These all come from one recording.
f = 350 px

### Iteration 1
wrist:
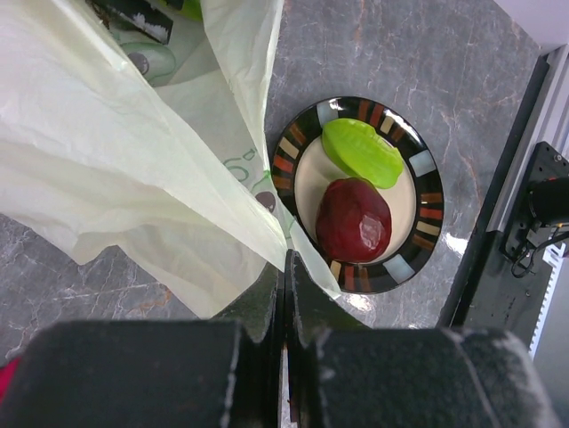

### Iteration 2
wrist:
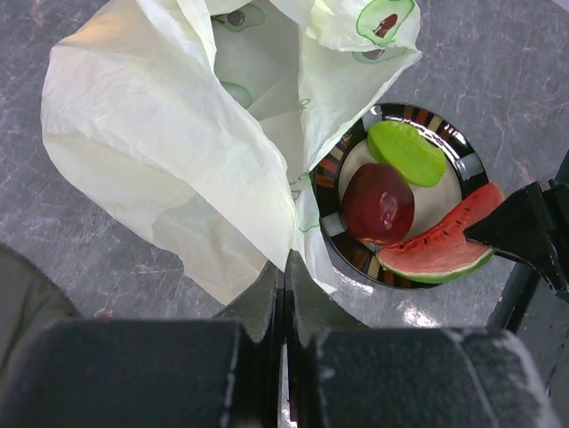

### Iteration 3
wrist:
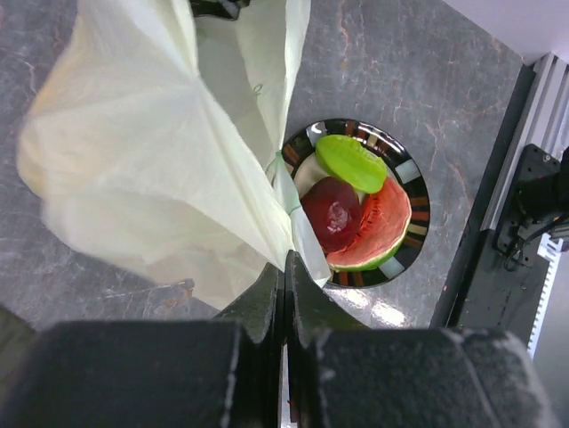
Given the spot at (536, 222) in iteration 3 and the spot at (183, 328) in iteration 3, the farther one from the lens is the spot at (536, 222) in iteration 3.
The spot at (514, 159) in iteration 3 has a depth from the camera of 55.8 cm.
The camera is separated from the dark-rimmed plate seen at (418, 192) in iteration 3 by 47.5 cm.
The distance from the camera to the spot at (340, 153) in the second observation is 40.8 cm.
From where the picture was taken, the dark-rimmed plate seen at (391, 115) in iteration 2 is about 42.5 cm away.
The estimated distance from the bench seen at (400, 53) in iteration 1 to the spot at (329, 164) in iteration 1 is 20.7 cm.
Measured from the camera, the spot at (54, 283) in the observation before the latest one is 35.2 cm away.
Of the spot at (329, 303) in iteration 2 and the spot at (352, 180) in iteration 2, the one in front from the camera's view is the spot at (329, 303) in iteration 2.
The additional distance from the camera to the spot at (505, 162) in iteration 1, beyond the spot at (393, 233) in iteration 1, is 10.3 cm.
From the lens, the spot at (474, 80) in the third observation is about 57.7 cm away.
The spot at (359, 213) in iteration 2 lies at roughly 34.9 cm from the camera.
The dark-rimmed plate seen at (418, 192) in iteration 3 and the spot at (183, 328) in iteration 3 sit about 48.1 cm from each other.
